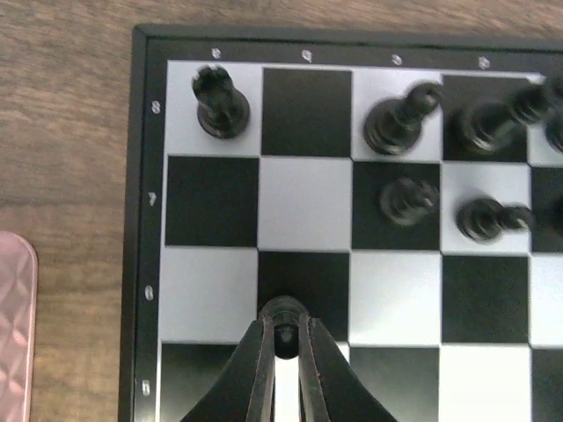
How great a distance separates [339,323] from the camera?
0.12 meters

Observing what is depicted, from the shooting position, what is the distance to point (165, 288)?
116 millimetres

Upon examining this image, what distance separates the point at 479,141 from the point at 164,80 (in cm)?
10.9

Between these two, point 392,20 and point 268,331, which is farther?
point 392,20

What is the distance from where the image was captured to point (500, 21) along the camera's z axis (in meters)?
0.14

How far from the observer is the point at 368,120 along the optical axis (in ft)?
0.38

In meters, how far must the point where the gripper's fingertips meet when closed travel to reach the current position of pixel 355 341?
0.03

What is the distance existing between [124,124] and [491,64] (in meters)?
0.14

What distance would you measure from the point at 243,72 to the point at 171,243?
6.4cm

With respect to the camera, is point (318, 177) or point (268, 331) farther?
point (318, 177)

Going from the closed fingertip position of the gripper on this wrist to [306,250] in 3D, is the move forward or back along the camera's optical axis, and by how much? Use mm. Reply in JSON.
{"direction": "forward", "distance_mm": 22}

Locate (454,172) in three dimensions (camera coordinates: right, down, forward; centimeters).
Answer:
(5.9, -1.4, 11.9)

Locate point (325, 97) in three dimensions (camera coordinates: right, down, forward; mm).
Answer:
(14, -41, 119)

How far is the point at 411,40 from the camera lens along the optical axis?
0.396 ft

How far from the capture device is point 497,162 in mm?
120

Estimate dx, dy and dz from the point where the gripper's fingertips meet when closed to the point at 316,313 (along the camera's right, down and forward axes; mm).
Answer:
(10, -1, 21)

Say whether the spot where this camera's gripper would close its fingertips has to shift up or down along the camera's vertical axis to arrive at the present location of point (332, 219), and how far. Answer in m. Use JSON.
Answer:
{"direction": "up", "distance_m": 0.033}

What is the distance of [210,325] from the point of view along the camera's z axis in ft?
0.38

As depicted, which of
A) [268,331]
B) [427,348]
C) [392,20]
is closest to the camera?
[268,331]

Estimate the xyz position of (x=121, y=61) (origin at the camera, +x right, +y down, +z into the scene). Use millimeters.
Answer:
(-64, -60, 135)

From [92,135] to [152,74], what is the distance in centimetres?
3.7

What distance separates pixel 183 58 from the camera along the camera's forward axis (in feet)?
0.39

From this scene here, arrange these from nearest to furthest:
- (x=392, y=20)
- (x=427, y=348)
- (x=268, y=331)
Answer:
(x=268, y=331) < (x=427, y=348) < (x=392, y=20)

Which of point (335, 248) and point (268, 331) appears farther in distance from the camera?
point (335, 248)

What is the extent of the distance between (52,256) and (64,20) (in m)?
0.09

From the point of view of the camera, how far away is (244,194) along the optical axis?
0.385ft

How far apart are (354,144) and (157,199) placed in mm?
70
